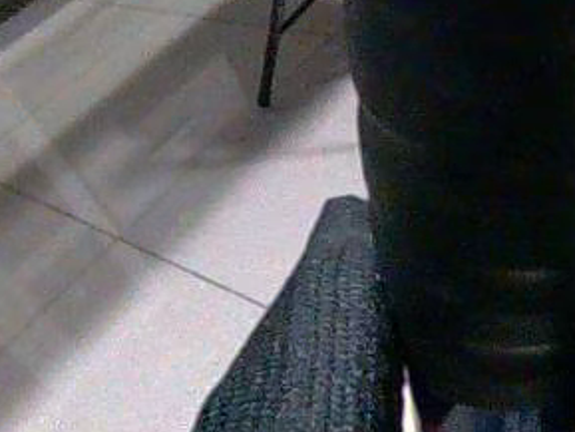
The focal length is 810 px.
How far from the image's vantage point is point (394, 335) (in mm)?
73

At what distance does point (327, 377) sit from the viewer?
0.064m

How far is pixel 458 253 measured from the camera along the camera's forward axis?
0.206 feet

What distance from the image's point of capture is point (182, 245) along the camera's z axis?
46.79 inches

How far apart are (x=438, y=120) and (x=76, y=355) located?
1.118 m

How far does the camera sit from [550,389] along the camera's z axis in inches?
2.86

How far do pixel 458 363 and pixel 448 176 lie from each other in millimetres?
21

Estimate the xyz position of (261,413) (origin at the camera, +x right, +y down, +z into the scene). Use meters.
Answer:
(-0.002, 0.015, 0.063)

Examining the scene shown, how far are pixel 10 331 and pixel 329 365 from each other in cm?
121.9

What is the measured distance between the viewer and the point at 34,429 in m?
1.062

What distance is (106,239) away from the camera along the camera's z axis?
1.273 m

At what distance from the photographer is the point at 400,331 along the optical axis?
0.075 metres

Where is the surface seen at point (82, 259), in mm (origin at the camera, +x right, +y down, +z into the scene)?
(-296, 62, 1263)
